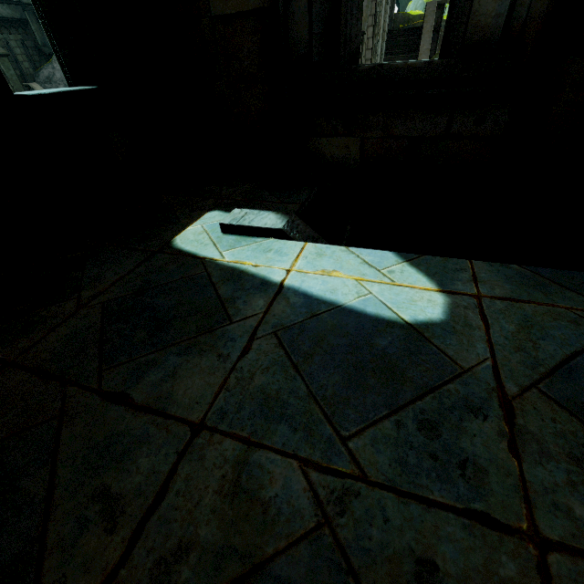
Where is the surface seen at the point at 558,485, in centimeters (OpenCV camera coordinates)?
(71, 51, 77)

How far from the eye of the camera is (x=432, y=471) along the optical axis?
2.69 feet

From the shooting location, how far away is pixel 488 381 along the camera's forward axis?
1.03m

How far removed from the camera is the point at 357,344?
3.93 feet

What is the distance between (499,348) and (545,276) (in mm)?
636

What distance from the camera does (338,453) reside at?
873 mm

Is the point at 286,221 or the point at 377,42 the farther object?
the point at 377,42

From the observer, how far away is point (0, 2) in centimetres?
1477

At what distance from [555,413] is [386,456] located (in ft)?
1.87

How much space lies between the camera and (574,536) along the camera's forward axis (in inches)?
27.3

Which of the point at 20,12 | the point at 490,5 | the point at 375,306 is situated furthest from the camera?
the point at 20,12

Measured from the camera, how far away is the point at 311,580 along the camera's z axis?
663mm

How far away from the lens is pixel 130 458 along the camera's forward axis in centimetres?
90

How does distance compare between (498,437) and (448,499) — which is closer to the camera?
(448,499)

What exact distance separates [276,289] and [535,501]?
1182 millimetres

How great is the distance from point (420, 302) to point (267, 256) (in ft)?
2.94

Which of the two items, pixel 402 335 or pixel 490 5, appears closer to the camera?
pixel 402 335

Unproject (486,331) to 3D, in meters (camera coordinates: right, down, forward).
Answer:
(0.81, 0.16, 1.21)

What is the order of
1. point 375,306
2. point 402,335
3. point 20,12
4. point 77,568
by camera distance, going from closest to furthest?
point 77,568, point 402,335, point 375,306, point 20,12

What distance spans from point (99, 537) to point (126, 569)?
0.12 metres

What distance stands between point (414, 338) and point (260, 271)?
880 millimetres

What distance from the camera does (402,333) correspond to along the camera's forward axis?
4.03 ft

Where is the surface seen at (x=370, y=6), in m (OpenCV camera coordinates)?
(2.85, -10.29, 10.54)
